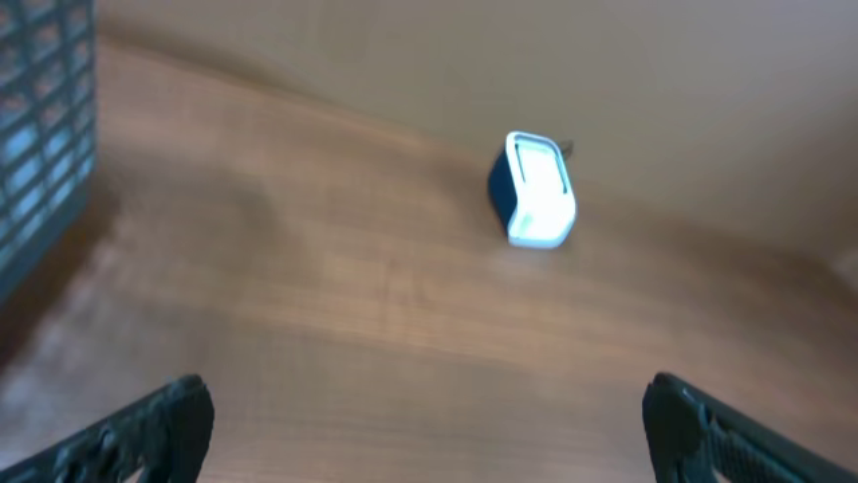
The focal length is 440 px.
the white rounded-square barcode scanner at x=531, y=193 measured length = 15.6 centimetres
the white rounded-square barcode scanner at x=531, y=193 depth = 52.4 centimetres
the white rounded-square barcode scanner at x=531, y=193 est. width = 10.0 centimetres
